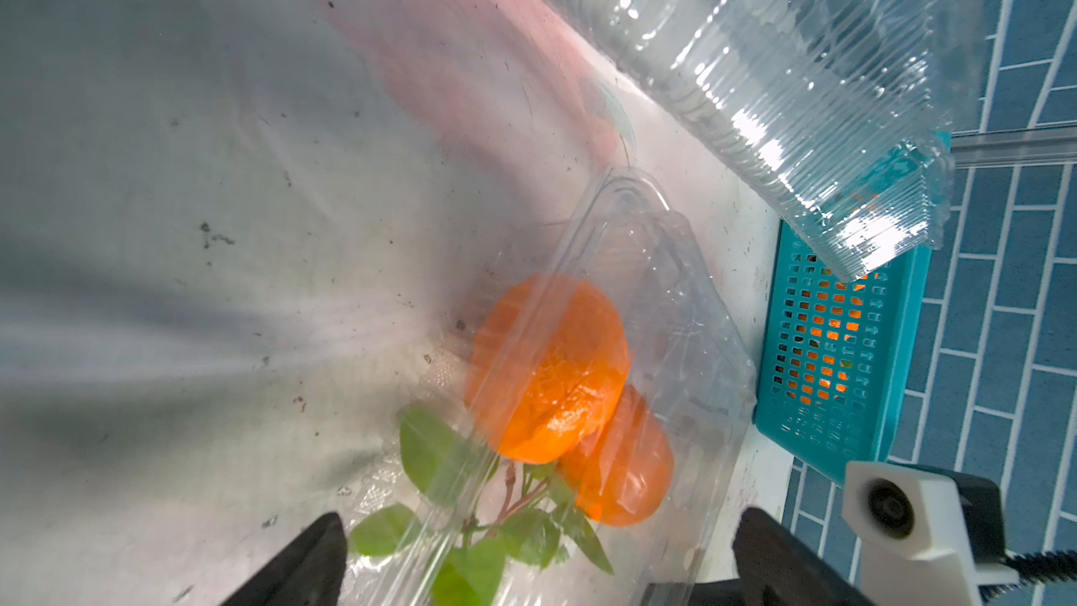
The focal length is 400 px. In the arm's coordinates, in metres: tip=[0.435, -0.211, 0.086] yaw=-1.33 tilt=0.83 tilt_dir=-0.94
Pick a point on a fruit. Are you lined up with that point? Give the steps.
Fruit: at (567, 388)
Where the gripper would land if it went straight down: (405, 410)
Gap right in the picture ≈ 0.036 m
Gap up in the picture ≈ 0.011 m
Picture right, in the arm's axes = (cos(yaw), sin(yaw)) = (cos(-1.33), sin(-1.33)) = (0.238, -0.971)
Picture up, in the arm's axes = (-sin(yaw), cos(yaw)) = (0.971, 0.238)
Move = gap right · picture right + gap up · picture up = 0.036 · (0.238, -0.971) + 0.011 · (0.971, 0.238) = (0.019, -0.032) m
Goal = tip + move = (0.435, -0.211) + (0.019, -0.032) = (0.454, -0.243) m
Length of the move = √(0.019² + (-0.032)²) = 0.037 m
Lined up (within 0.02 m)? 0.037 ≥ 0.02, so no
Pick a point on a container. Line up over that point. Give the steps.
Container: at (840, 329)
Where the gripper would land if it went straight down: (405, 410)
Gap right in the picture ≈ 0.379 m
Gap up in the picture ≈ -0.036 m (measured parallel to the ground, though from here the point appears above the landing spot)
Picture right, in the arm's axes = (cos(yaw), sin(yaw)) = (cos(-1.33), sin(-1.33)) = (0.238, -0.971)
Picture up, in the arm's axes = (-sin(yaw), cos(yaw)) = (0.971, 0.238)
Move = gap right · picture right + gap up · picture up = 0.379 · (0.238, -0.971) + (-0.036) · (0.971, 0.238) = (0.055, -0.377) m
Goal = tip + move = (0.435, -0.211) + (0.055, -0.377) = (0.490, -0.588) m
Length of the move = √(0.055² + (-0.377)²) = 0.381 m
Lined up before moving (within 0.02 m)? 0.381 ≥ 0.02, so no
